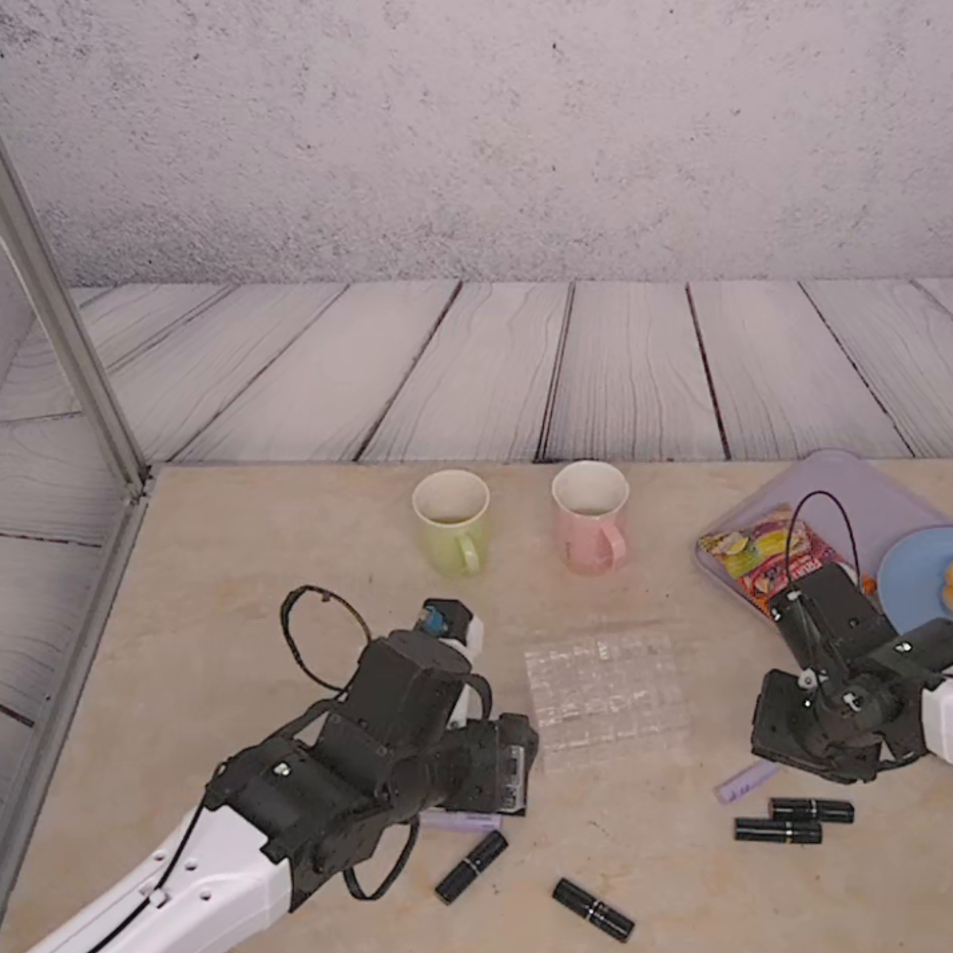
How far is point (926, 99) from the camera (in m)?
0.94
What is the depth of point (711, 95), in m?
0.93
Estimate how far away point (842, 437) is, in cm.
124.6
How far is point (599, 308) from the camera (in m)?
1.11
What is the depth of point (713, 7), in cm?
87.7
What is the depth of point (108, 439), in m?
1.21
